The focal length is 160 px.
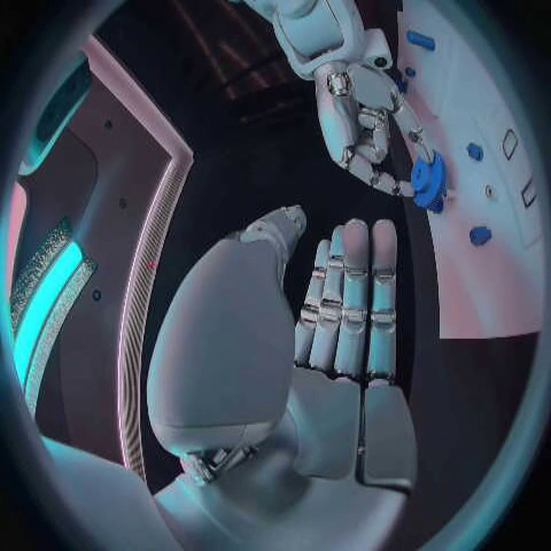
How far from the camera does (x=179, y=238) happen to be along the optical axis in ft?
3.71

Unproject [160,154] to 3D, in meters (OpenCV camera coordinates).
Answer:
(-1.192, -0.979, 1.120)

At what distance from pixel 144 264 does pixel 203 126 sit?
4.158 feet

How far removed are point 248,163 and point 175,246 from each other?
80.3 cm

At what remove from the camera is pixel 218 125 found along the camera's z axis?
1.25m

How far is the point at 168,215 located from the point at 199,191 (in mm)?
422

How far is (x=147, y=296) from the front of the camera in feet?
3.68

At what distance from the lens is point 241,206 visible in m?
0.92

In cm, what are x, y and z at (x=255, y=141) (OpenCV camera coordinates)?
(-17.7, -84.1, 104.9)

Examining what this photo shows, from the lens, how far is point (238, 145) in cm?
113.1

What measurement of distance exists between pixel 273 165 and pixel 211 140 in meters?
1.03

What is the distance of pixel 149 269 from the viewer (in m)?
1.14

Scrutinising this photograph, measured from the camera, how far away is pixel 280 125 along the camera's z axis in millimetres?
994

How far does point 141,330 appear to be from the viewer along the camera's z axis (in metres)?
1.06

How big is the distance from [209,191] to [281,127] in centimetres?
69.0

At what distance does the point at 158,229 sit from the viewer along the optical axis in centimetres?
120.4

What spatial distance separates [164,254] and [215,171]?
0.74m

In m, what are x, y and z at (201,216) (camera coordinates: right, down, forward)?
(-0.579, -0.357, 1.065)
